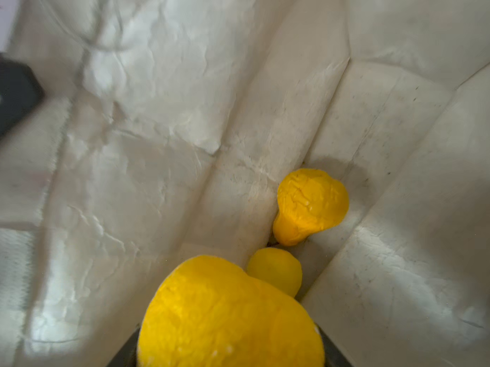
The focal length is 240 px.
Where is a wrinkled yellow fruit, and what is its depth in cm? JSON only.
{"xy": [230, 350], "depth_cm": 6.4}
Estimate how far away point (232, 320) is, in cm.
6.7
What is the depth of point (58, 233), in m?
0.125
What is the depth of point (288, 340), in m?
0.069
